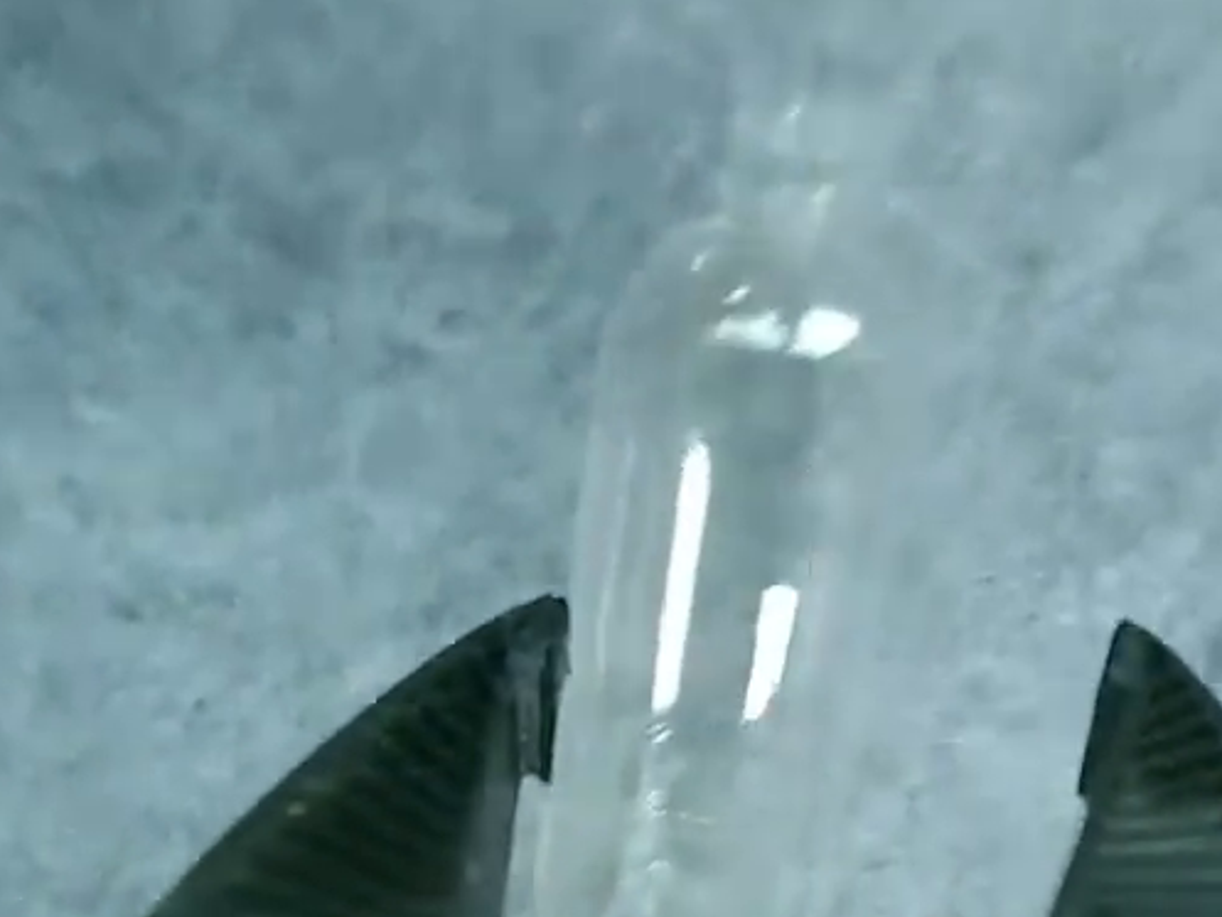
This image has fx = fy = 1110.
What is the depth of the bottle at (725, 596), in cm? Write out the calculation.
Real span ~ 4.7 cm
Edges: (572, 578), (875, 614)
Apparent span = sqrt((875 - 572)**2 + (614 - 578)**2) = 305 px
Distance = focal length * real span / apparent span = 1110 * 4.7 / 305 = 17.1 cm
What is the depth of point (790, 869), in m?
0.182
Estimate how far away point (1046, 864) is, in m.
0.186
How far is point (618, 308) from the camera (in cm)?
15.4
